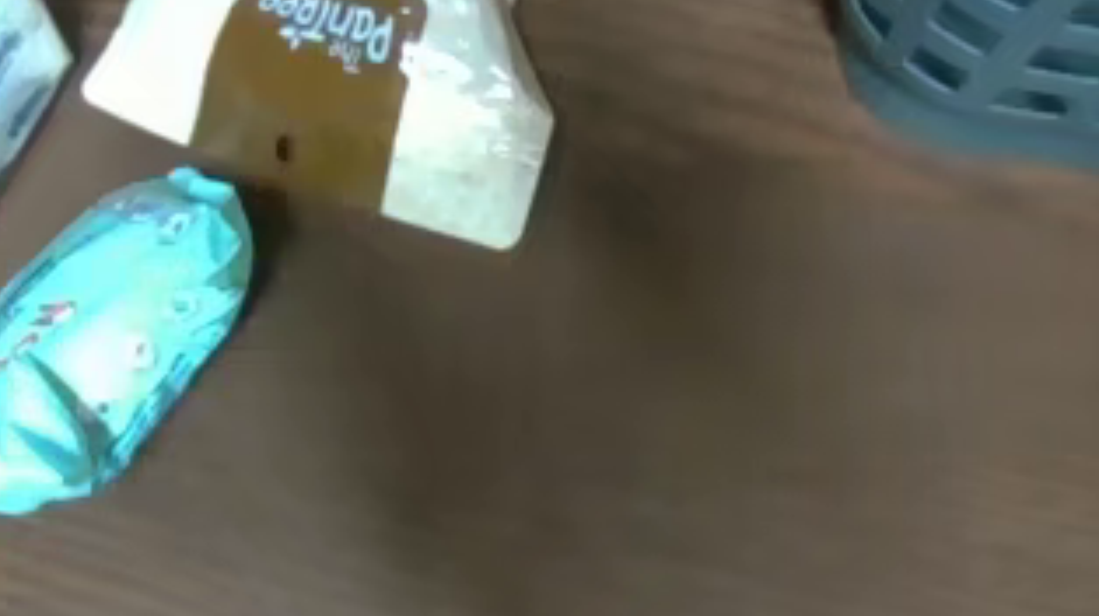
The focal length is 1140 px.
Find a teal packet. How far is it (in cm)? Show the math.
Position in the image: (99, 330)
Edges: (10, 286), (169, 407)
Size in the image = sqrt((169 - 10)^2 + (407 - 286)^2) = 200 px
Real size: about 5.4 cm
Depth = focal length * real size / size in the image = 1140 * 5.4 / 200 = 30.8 cm
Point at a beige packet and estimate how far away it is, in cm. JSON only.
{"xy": [320, 50], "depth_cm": 34.6}
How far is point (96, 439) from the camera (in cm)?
31.2
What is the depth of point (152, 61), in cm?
37.3
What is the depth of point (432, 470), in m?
0.34
